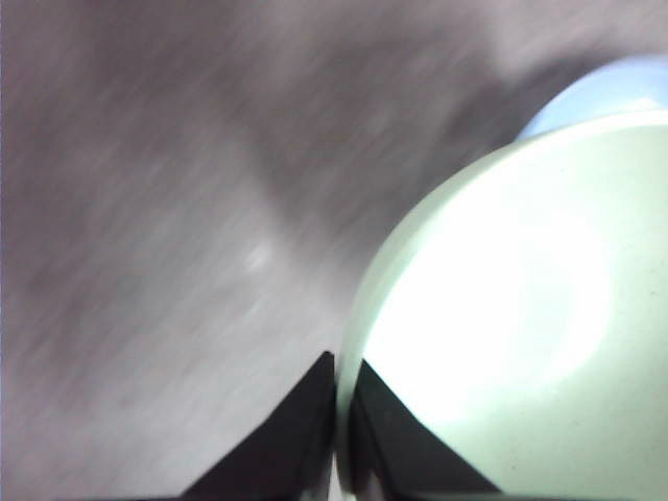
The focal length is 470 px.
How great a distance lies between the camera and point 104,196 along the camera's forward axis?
0.21 meters

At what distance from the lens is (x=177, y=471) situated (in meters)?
0.23

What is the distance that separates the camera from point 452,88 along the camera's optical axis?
24.9 centimetres

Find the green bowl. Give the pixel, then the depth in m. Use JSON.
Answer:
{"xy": [501, 334], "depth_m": 0.156}

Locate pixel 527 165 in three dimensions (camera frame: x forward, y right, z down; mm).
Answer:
(121, 47, -22)

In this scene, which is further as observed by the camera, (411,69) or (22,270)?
(411,69)

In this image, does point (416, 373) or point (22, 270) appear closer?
point (416, 373)

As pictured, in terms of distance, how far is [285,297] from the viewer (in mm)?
236

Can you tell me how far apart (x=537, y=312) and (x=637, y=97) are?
0.18 meters

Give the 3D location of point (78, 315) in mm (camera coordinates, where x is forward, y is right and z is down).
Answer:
(214, -118, 29)

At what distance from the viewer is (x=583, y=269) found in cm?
15.1

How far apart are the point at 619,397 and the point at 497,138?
0.488 feet

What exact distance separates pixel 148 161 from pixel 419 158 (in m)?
0.13

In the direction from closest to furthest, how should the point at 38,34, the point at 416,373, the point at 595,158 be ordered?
the point at 595,158, the point at 416,373, the point at 38,34

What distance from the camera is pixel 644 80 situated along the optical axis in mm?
260

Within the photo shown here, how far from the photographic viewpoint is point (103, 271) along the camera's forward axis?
215 millimetres

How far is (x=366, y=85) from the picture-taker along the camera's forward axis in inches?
9.37

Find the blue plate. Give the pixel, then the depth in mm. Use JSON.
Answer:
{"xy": [606, 93], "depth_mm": 257}

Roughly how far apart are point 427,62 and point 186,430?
219mm
